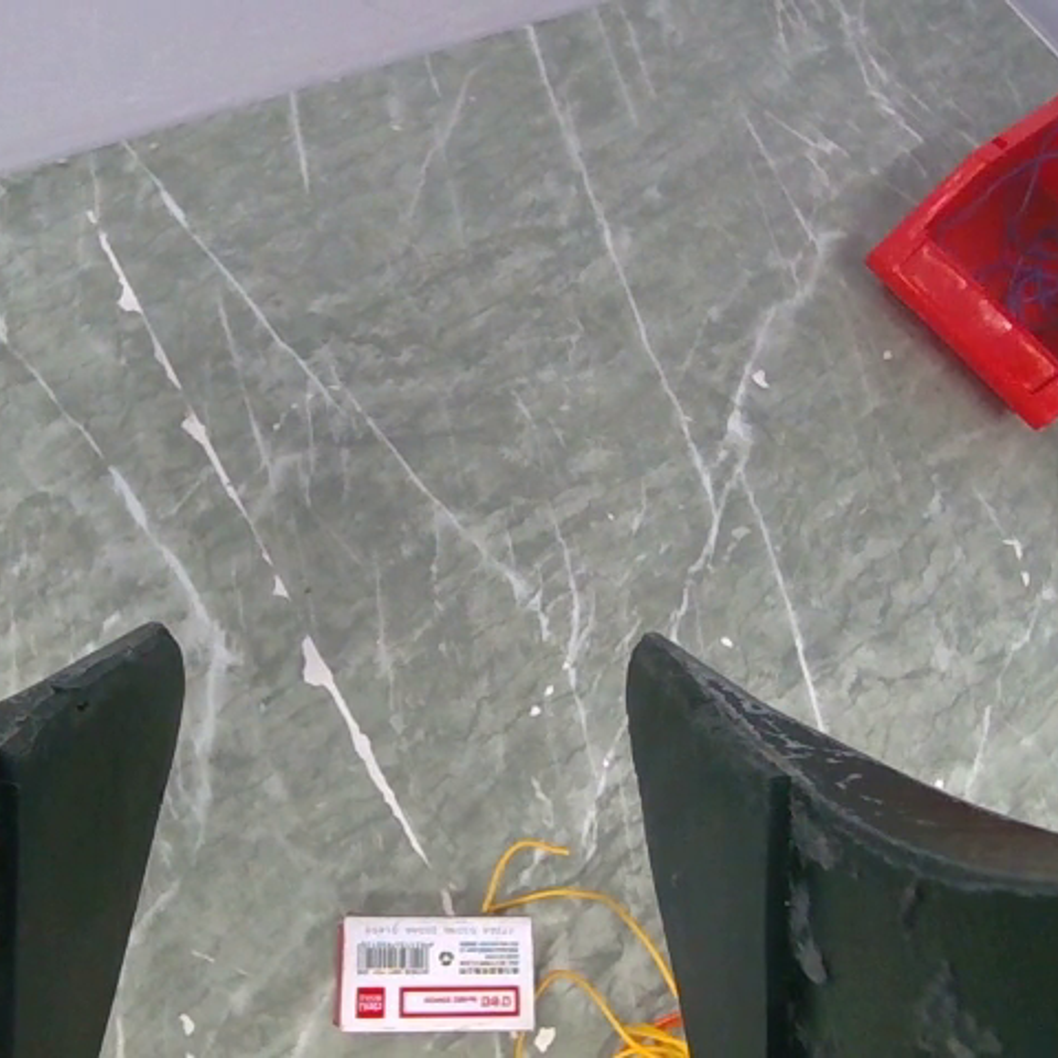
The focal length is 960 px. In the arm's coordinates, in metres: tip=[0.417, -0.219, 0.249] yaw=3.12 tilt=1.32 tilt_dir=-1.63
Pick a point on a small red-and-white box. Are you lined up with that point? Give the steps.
Small red-and-white box: at (433, 970)
Where the gripper would land if lowered vertically: (333, 839)
Gap right in the picture: about 0.037 m
Gap up in the picture: about -0.046 m
Picture right, in the arm's axes = (cos(yaw), sin(yaw)) = (cos(3.12), sin(3.12)) = (-1.000, 0.022)
Picture up, in the arm's axes = (-sin(yaw), cos(yaw)) = (-0.022, -1.000)
Move = gap right * picture right + gap up * picture up = 0.037 * (-1.000, 0.022) + (-0.046) * (-0.022, -1.000) = (-0.036, 0.047) m
Target = tip + move = (0.417, -0.219) + (-0.036, 0.047) = (0.381, -0.172) m
Length of the move = sqrt((-0.036)^2 + 0.047^2) = 0.059 m
Lined up (within 0.02 m)? 0.059 >= 0.02, so no
